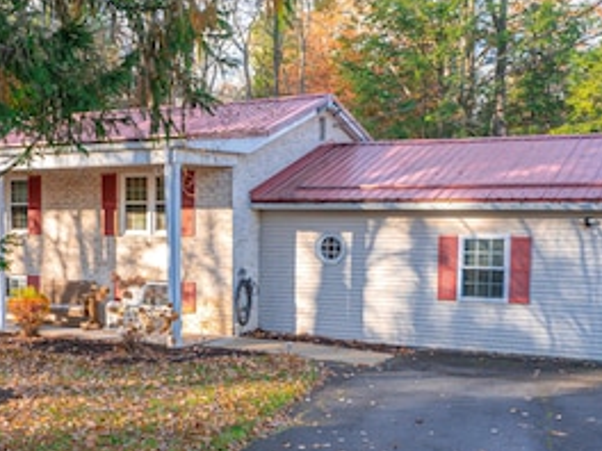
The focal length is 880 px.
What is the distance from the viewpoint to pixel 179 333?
14.4 m

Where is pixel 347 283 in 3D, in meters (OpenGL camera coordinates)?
(0.82, -1.08, -16.46)

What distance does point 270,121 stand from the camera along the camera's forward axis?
678 inches

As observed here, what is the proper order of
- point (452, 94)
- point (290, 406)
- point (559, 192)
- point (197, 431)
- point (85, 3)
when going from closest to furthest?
point (85, 3)
point (197, 431)
point (290, 406)
point (559, 192)
point (452, 94)

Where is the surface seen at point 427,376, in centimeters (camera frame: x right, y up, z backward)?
(181, -223, -1314)

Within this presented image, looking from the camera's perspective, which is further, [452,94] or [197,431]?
[452,94]

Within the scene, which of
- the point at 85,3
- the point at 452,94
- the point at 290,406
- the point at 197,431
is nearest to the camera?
the point at 85,3

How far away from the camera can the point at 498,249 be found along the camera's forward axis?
15670 mm

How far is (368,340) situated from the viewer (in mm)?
16286

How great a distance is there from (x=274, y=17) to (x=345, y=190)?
10141 millimetres

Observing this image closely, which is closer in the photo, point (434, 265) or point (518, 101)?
point (434, 265)

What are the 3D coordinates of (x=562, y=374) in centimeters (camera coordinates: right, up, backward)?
(385, -227, -1384)

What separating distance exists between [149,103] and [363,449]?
4198 mm

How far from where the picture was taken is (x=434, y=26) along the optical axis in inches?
1130

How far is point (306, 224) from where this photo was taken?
16701 millimetres

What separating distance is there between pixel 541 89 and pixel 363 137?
33.1 ft

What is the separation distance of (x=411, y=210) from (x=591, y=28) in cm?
1865

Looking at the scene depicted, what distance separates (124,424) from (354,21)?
79.8ft

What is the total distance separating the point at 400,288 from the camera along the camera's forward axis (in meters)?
16.2

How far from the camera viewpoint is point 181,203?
51.9 feet

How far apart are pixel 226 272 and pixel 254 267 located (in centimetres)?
88

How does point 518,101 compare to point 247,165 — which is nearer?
point 247,165

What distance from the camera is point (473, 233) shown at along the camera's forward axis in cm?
1577
